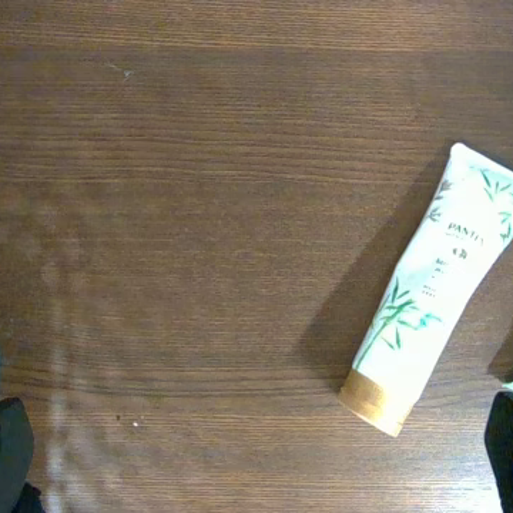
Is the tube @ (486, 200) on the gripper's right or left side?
The tube @ (486, 200)? right.
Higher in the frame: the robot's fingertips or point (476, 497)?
In the frame, the robot's fingertips appear higher than point (476, 497).
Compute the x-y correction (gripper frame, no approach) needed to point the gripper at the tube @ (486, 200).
You'd move 16.3 centimetres to the right and 3.7 centimetres down.
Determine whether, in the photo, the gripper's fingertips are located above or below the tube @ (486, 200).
In the photo, the gripper's fingertips are below the tube @ (486, 200).
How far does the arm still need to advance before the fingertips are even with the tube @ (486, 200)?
About 24.8 centimetres, forward only.
